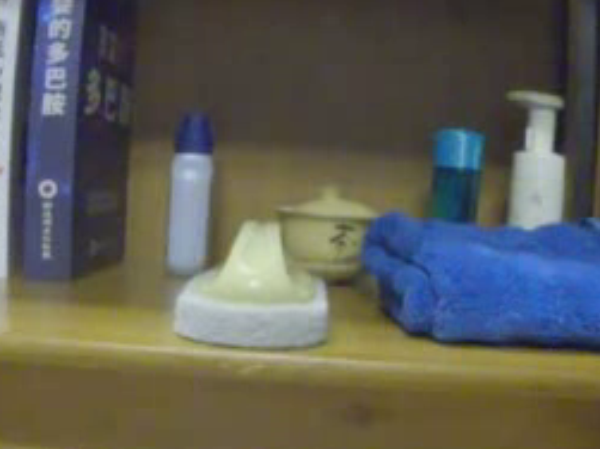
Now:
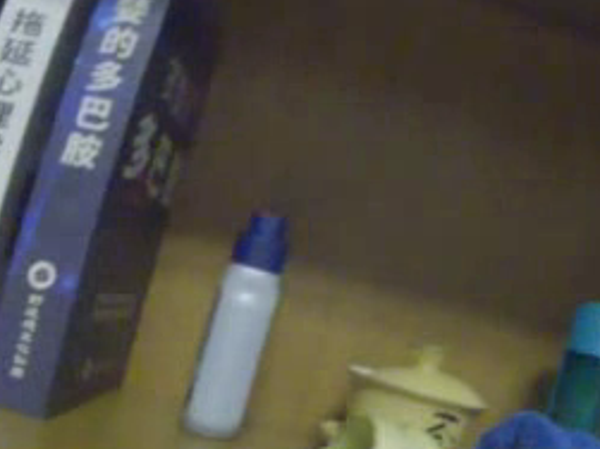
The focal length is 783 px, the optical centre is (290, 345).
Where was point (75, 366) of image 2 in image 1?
[84, 245]
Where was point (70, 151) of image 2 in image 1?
[47, 105]
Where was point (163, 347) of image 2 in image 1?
[145, 220]
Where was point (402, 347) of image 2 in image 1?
[312, 186]
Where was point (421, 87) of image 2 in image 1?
out of view
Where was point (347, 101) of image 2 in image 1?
[238, 20]
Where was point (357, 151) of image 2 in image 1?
[254, 55]
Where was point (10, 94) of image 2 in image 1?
out of view
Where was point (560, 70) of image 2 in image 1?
out of view
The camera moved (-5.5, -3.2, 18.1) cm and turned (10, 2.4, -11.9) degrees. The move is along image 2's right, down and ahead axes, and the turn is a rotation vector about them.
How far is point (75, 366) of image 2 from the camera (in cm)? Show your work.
Same point in image 1: (84, 245)
Lens distortion: too large to triangulate
Depth by eye: about 37.6 cm
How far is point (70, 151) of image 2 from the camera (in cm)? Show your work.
Same point in image 1: (47, 105)
Lens distortion: too large to triangulate
Depth by eye: about 33.9 cm
